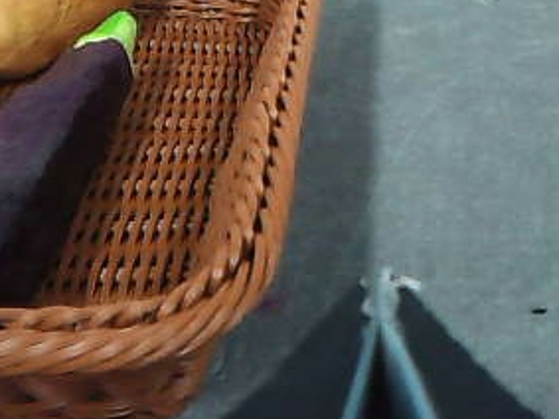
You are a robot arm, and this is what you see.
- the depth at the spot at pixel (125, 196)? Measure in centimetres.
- 33.8 centimetres
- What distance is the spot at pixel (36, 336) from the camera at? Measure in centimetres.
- 21.5 centimetres
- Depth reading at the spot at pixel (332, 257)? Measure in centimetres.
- 31.7 centimetres
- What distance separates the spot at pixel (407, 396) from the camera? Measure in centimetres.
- 9.8 centimetres
